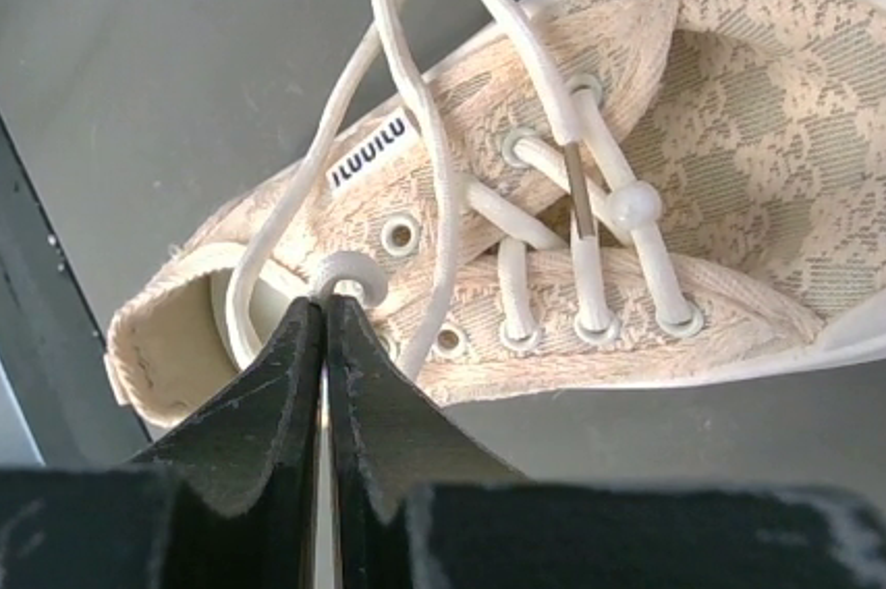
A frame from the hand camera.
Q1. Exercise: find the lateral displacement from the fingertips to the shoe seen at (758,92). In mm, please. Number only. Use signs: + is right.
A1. +81

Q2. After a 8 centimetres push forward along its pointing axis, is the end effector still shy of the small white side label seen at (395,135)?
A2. No.

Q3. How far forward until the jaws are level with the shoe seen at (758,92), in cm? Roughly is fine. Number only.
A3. 3

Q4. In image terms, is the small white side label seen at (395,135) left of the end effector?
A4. No.

